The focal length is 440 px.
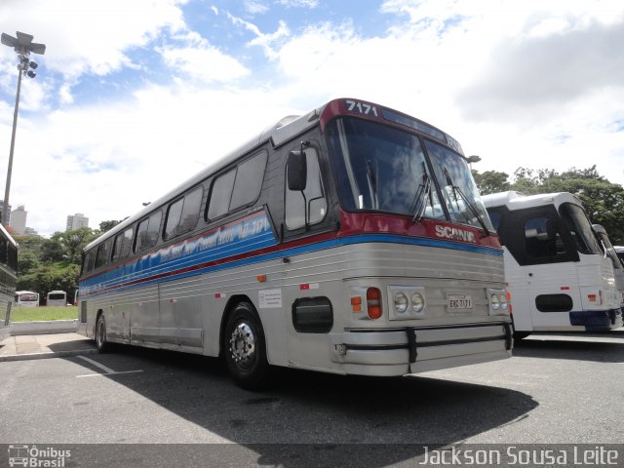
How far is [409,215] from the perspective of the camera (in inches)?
176

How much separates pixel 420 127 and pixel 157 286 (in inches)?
228

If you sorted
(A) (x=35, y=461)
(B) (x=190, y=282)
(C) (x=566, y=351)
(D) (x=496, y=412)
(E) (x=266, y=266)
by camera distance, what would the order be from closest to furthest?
1. (A) (x=35, y=461)
2. (D) (x=496, y=412)
3. (E) (x=266, y=266)
4. (B) (x=190, y=282)
5. (C) (x=566, y=351)

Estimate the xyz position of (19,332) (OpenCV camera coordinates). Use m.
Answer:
(-11.19, 3.78, 16.81)

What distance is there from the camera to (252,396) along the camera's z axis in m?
5.27

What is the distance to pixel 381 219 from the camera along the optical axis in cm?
417

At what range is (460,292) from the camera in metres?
4.68

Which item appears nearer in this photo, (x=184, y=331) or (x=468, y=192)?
(x=468, y=192)

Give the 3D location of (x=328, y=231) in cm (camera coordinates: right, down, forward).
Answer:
(16, -2, 434)

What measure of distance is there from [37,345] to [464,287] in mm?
12415

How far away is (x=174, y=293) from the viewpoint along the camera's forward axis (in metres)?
7.70

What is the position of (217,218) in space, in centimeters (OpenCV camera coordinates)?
(-139, -22, 652)

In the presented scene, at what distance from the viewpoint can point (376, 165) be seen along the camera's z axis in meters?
4.53

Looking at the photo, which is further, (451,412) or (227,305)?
(227,305)

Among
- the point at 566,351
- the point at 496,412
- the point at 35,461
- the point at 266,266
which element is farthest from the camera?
the point at 566,351

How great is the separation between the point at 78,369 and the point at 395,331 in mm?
6981

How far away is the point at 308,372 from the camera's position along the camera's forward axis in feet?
22.1

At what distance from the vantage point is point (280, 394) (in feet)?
17.3

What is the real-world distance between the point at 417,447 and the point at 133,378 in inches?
211

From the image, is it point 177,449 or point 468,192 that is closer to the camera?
point 177,449

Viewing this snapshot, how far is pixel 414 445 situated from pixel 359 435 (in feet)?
1.59

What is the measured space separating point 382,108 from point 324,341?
2618 millimetres

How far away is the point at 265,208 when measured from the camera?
5395 mm
